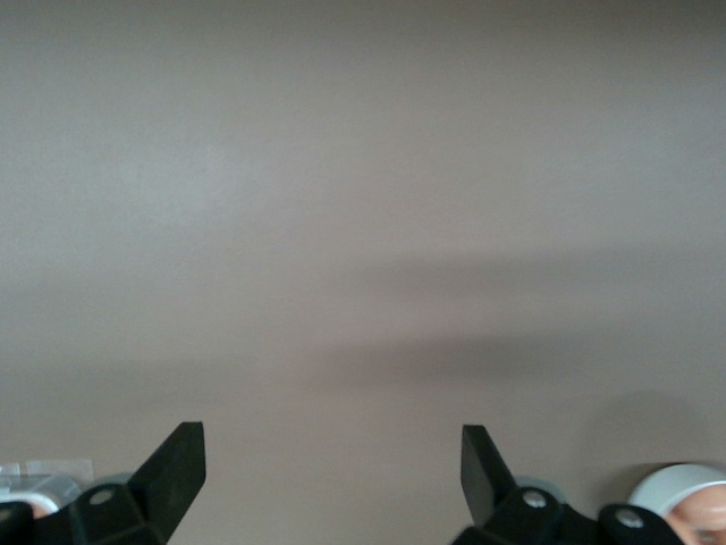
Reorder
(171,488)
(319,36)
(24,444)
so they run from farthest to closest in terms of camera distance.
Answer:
(24,444), (319,36), (171,488)

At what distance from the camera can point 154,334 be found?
370mm

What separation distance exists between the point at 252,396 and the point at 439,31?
1.107ft

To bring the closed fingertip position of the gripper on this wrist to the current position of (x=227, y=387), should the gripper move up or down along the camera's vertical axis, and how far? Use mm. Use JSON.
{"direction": "down", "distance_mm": 38}

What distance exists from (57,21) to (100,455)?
359mm

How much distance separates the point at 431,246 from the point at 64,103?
0.315 m

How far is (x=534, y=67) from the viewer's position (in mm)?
347

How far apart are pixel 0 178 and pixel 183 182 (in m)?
0.147

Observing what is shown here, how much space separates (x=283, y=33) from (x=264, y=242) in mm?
164

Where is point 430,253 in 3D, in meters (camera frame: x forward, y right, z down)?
(0.365, 0.054, -0.017)

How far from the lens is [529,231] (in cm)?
36.5

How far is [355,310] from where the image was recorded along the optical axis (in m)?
0.371

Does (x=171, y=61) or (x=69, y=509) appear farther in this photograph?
(x=171, y=61)

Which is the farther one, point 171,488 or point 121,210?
point 121,210

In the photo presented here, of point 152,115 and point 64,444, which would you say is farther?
point 64,444

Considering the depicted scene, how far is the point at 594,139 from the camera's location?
1.166ft

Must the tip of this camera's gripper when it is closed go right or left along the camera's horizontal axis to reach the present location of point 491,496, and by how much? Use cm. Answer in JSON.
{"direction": "right", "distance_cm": 4.4}

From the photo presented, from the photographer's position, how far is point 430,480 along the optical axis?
393 millimetres

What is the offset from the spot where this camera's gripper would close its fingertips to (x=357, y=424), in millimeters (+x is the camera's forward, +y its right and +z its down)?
(220, 4, 71)

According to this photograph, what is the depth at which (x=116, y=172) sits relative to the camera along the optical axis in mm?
352

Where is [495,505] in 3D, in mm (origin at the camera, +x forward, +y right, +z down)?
(112, 33, 60)

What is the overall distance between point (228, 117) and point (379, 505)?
358 mm

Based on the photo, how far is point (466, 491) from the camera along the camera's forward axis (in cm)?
13.9

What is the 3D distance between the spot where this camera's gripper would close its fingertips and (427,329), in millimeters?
220

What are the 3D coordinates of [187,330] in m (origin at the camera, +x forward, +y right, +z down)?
(0.370, -0.151, 0.048)

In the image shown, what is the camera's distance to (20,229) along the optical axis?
357mm

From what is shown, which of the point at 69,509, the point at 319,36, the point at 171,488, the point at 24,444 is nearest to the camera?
the point at 69,509
